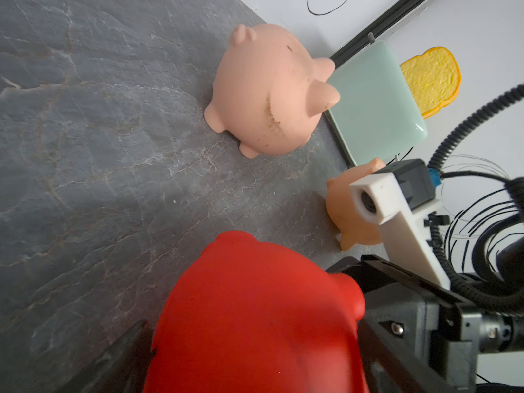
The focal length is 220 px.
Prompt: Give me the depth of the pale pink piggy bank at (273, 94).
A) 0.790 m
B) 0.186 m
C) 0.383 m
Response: B)

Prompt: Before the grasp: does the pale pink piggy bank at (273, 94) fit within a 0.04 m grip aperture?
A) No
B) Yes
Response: A)

